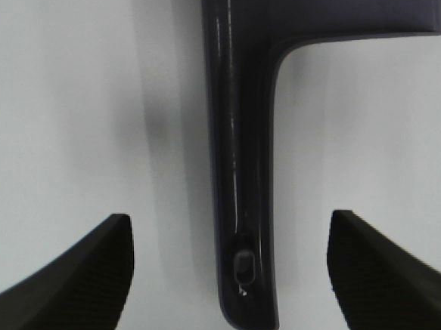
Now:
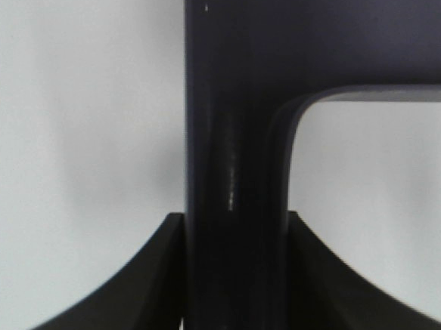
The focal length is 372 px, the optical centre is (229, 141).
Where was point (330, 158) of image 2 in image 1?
[318, 67]
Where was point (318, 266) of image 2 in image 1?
on the gripper
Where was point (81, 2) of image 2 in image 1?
out of view
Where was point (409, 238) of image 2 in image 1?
[388, 146]
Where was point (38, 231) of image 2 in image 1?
[30, 131]
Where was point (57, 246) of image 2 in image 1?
[50, 147]
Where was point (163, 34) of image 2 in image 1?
out of view
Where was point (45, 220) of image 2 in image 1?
[36, 120]
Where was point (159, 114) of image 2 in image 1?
[150, 14]
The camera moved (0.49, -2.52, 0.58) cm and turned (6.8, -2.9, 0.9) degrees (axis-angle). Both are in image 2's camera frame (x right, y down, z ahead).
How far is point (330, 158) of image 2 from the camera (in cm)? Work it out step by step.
Match in image 1: (318, 67)
Lens distortion: small
Corrected for the turn = (318, 67) rotated by (-6.8, 2.9, -0.9) degrees = (336, 110)
Disparity in y = 110 - 158 = -48 px
Pixels from centre = 110 - 141 = -31 px
Depth = (focal length · move down - pixels from centre · move ahead) / disparity = (372 · (-2.52) - (-31) · 0.58) / (-48) = (-937.44 - (-17.98)) / (-48) = -919.46 / (-48) = 19.2 cm
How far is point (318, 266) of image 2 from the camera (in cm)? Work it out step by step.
Match in image 1: it moves with the camera, so can't triangulate
Depth ≈ 8.4 cm
